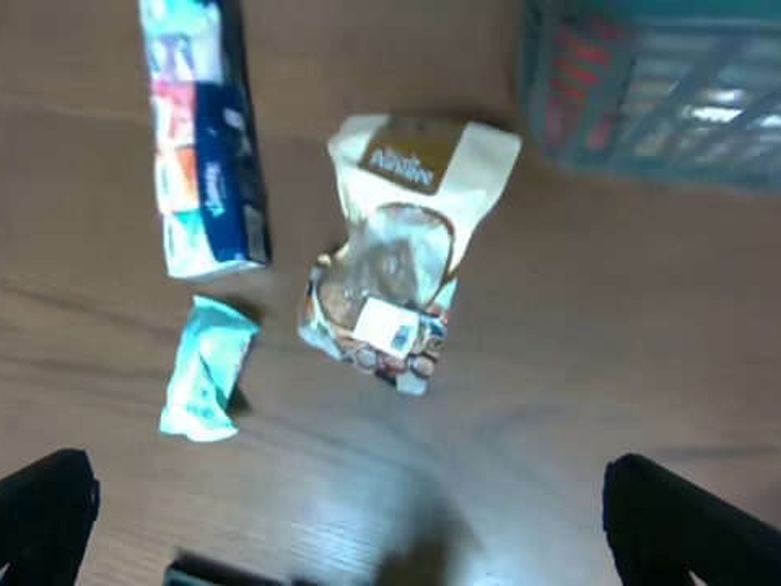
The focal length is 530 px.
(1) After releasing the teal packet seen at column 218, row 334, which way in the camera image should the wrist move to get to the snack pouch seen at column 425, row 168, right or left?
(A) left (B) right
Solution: B
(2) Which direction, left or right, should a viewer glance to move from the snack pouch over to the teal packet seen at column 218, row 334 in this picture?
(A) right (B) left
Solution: B
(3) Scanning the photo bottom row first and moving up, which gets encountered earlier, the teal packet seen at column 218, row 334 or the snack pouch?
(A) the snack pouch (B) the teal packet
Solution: B
